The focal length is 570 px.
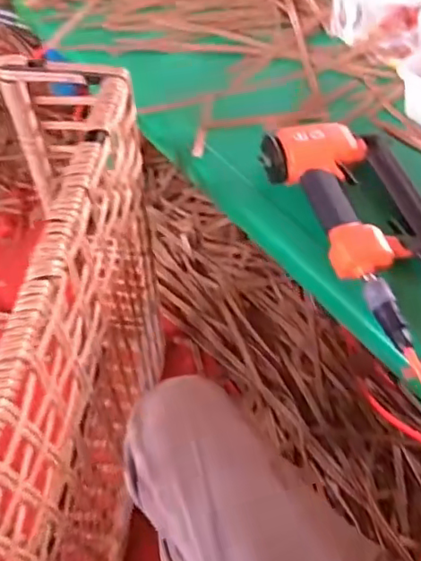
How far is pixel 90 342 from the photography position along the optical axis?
0.562 m

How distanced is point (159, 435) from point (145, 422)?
0.020 metres

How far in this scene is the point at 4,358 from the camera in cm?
39.6

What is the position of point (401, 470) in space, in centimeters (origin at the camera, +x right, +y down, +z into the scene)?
(30.6, 29.7, 93.7)

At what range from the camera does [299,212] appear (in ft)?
2.083

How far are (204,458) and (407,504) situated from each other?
513 millimetres

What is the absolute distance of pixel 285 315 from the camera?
1.114 m

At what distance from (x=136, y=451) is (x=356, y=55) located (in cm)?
60.8

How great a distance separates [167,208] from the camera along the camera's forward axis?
1.252 meters

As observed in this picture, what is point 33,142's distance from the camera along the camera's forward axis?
2.146ft

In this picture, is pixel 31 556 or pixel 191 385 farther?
pixel 191 385

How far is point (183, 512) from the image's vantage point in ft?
1.834

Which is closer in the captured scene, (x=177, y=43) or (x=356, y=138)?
(x=356, y=138)

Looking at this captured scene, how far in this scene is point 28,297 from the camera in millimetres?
420

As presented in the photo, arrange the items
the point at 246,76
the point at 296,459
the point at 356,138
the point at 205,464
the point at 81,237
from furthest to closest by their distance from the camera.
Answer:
1. the point at 296,459
2. the point at 246,76
3. the point at 356,138
4. the point at 205,464
5. the point at 81,237

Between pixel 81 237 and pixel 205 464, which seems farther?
pixel 205 464

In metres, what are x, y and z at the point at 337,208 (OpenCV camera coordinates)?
(0.142, -0.081, 0.621)

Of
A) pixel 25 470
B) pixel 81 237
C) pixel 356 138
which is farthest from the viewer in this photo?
pixel 356 138

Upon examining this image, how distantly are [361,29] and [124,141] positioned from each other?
1.402 feet

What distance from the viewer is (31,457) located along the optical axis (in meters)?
0.440

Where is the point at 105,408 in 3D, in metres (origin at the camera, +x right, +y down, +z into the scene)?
(-0.177, 0.212, 1.036)

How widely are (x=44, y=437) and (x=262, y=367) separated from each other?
62.8cm

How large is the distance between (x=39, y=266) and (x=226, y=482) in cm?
26.2
